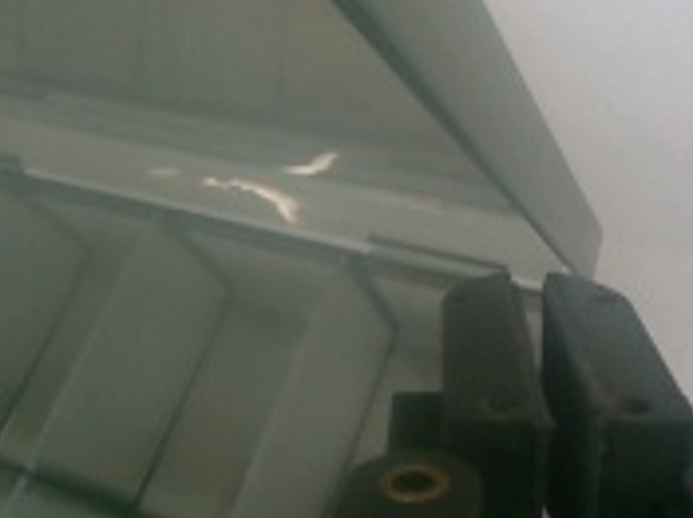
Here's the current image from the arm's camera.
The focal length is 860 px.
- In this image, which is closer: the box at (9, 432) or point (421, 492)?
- point (421, 492)
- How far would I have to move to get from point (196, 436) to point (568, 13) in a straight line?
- around 6.2 in
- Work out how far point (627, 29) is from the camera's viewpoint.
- around 9.4 in
